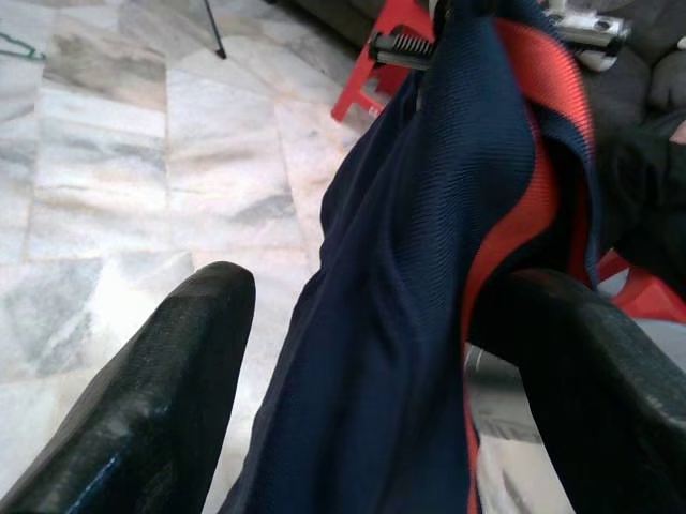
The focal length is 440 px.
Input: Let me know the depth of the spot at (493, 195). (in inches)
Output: 3.3
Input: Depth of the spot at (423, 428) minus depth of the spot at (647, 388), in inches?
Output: 0.9
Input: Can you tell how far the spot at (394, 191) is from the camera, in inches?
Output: 3.4
